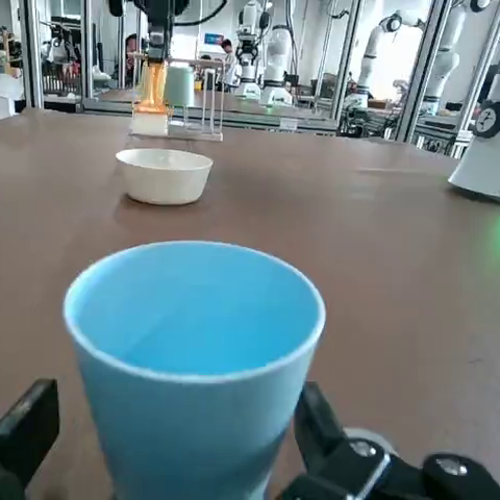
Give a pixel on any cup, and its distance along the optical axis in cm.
column 194, row 353, 16 cm
